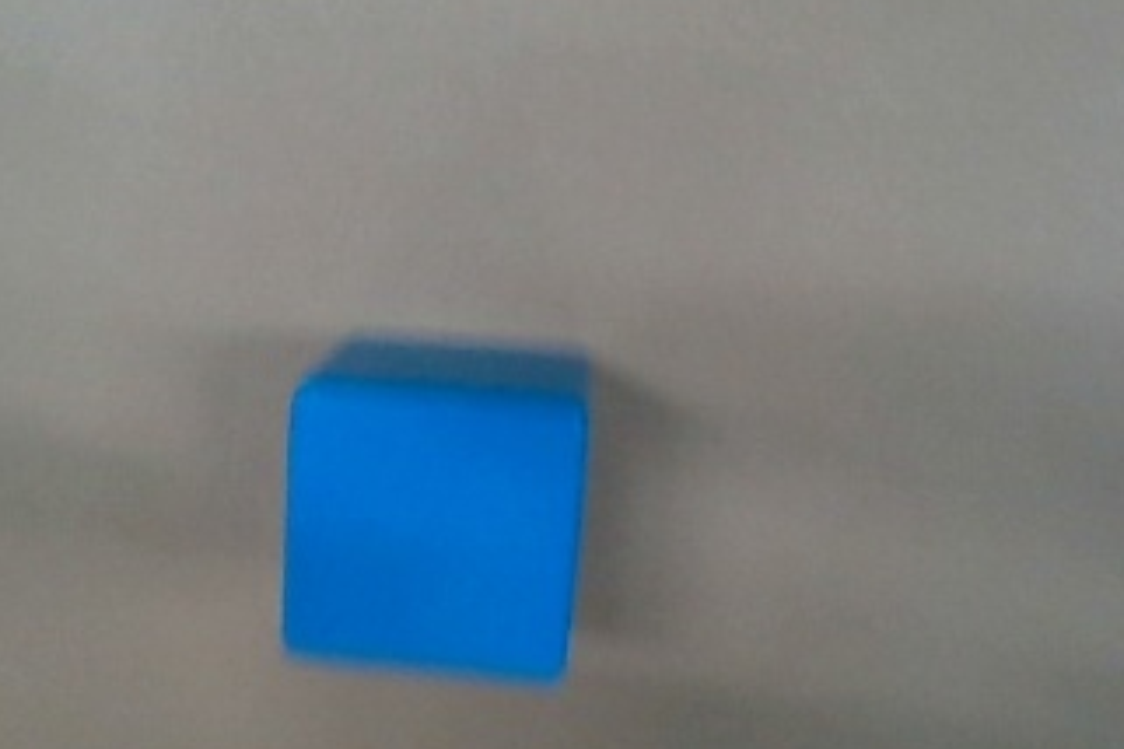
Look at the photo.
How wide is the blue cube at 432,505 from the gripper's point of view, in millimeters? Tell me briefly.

The real-world width of the blue cube at 432,505 is close to 51 mm.

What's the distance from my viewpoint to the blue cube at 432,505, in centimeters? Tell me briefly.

The distance between the lens and the blue cube at 432,505 is 23 cm.

